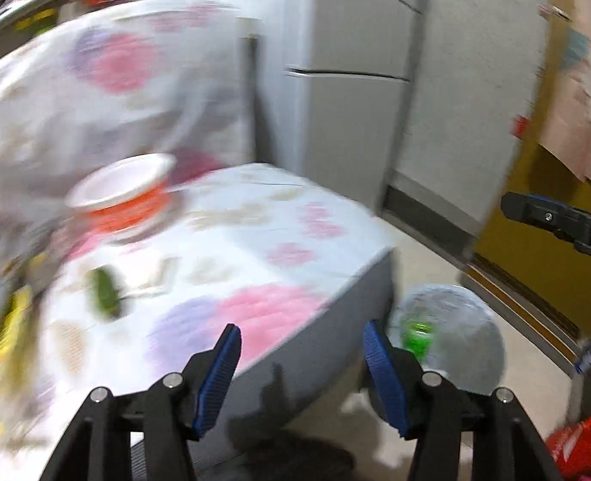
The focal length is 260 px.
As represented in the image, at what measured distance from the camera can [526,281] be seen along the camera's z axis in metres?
0.717

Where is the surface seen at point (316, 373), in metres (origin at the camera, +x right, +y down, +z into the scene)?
(0.016, 0.105, 0.191)

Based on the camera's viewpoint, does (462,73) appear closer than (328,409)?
No

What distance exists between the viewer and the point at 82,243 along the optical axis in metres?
0.292

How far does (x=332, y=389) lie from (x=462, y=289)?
0.399m

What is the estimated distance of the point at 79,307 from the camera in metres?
0.205

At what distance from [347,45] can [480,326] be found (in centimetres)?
69.0

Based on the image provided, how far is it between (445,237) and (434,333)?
575 mm

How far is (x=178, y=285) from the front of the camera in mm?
241

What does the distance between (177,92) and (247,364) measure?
39.2cm

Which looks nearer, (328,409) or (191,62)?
(191,62)

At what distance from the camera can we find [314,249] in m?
0.277

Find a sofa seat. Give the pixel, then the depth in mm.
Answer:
[303,215], 320 mm

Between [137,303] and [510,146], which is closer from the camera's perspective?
[137,303]

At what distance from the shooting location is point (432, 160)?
0.892m

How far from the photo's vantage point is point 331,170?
69.2 centimetres

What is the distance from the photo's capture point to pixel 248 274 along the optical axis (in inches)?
9.97

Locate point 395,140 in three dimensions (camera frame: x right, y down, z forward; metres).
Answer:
(0.364, -0.378, 0.886)
